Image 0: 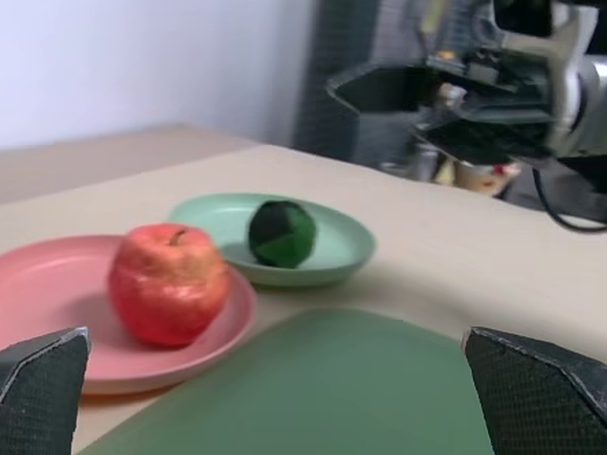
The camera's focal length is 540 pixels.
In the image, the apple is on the left.
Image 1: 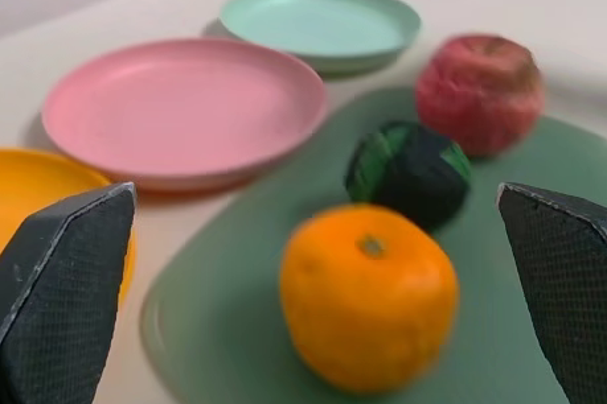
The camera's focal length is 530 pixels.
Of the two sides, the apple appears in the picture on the right.
